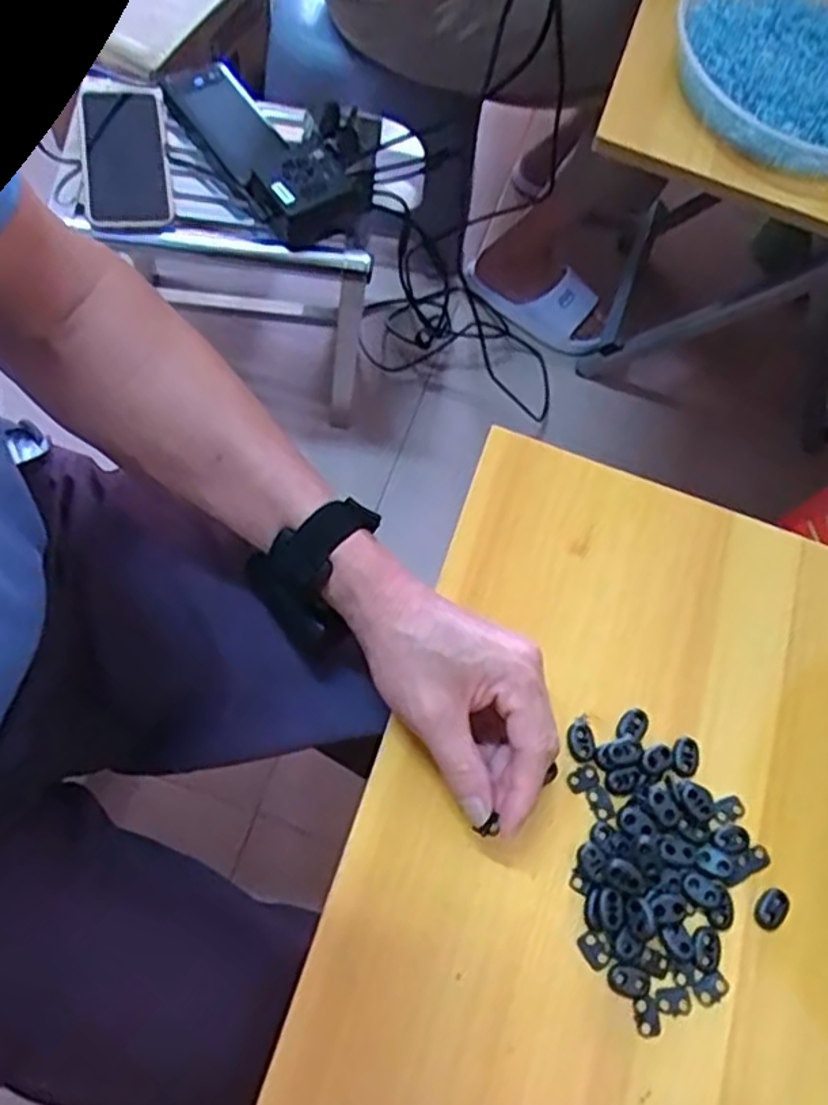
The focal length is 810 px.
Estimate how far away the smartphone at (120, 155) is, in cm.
80.3
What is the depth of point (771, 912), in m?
0.440
